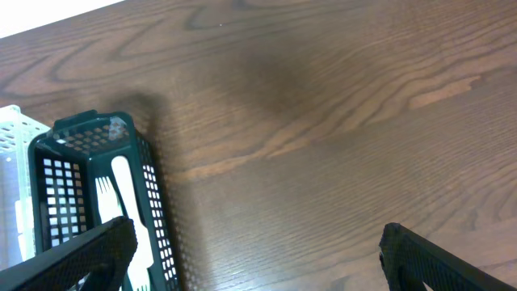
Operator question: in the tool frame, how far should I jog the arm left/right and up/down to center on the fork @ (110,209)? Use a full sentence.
The alignment correction needed for the fork @ (110,209) in the gripper's frame is 0.204 m left and 0.162 m down.
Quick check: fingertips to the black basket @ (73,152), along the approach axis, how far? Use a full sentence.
Depth-wise, along the approach, the black basket @ (73,152) lies in front of the fingers by 0.244 m.
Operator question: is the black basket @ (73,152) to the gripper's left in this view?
Yes.
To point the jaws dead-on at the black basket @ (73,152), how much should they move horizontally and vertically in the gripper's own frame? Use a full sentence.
The sideways and vertical offset from the gripper's axis to the black basket @ (73,152) is 0.251 m left and 0.086 m down.
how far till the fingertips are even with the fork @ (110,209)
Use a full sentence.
Depth-wise, along the approach, the fork @ (110,209) lies in front of the fingers by 0.218 m.
